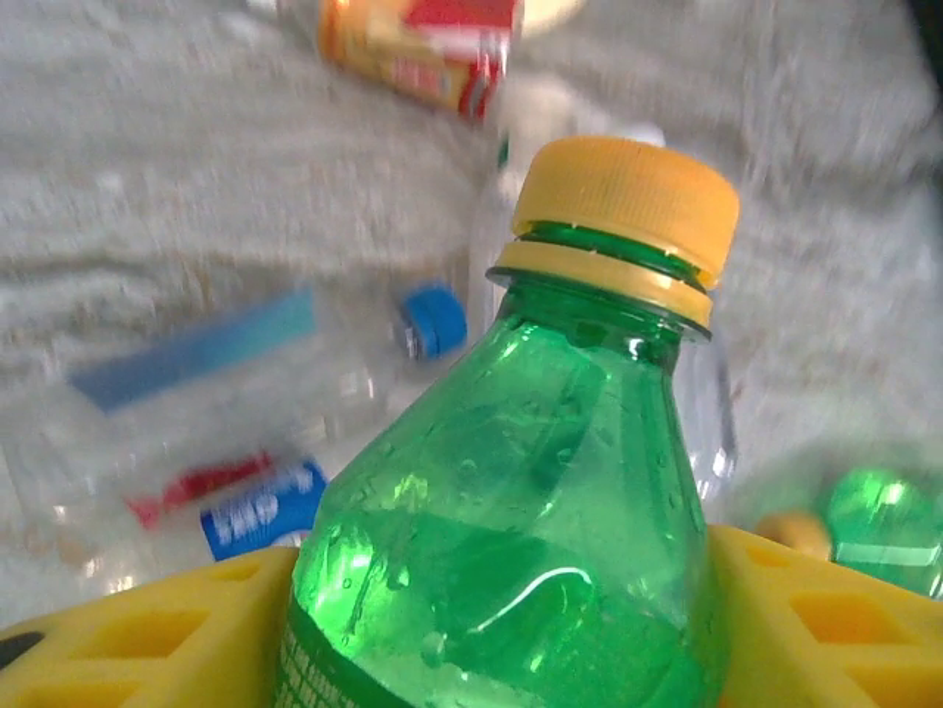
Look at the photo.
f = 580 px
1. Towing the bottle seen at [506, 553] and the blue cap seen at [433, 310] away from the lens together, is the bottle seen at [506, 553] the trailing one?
yes
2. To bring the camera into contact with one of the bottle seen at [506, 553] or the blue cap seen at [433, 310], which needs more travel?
the blue cap
